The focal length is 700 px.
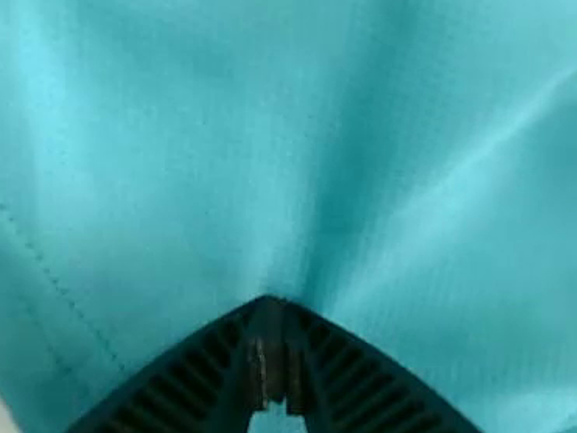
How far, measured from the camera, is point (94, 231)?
12.1 cm

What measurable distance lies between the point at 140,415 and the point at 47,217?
4.0cm

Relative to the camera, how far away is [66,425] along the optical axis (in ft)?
0.42

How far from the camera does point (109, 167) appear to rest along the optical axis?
119mm

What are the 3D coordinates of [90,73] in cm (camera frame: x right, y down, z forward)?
(-3.2, -2.3, 11.4)

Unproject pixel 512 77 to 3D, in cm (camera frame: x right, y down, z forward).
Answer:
(3.7, -2.3, 11.6)

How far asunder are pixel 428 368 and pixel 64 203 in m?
0.07

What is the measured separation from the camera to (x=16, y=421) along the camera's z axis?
0.13m

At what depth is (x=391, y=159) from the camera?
0.12 metres

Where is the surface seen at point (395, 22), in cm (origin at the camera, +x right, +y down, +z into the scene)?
(1.7, -3.1, 11.3)

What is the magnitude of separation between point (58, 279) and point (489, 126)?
79 millimetres

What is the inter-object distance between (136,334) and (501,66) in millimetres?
78

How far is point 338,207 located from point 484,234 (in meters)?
0.03

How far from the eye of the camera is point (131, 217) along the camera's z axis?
12.1 centimetres

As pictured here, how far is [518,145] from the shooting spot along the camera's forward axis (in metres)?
0.12

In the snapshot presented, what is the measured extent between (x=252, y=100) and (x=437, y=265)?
1.77 inches

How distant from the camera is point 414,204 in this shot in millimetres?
122

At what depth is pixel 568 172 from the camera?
0.13 m
